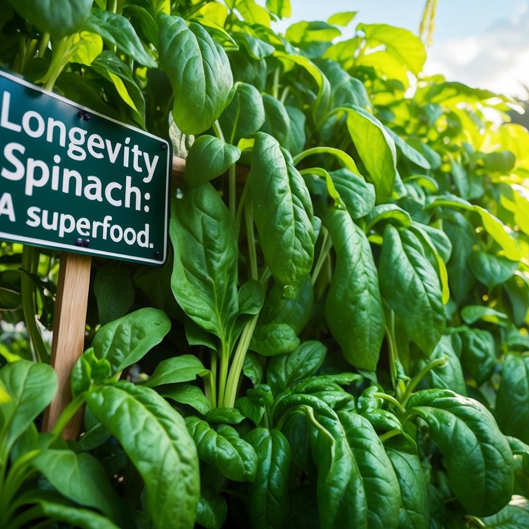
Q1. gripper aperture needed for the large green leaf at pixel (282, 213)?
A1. It measures about 5.9 cm.

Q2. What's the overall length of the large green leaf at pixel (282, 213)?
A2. Roughly 16.6 cm at its longest.

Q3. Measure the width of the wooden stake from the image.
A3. Somewhere near 2.9 cm.

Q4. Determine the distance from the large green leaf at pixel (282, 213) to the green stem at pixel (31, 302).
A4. That's roughly 30.0 cm.

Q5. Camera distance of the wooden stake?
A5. The wooden stake sits about 59.2 cm away.

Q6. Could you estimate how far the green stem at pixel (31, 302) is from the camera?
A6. Roughly 67.3 cm from the viewpoint.

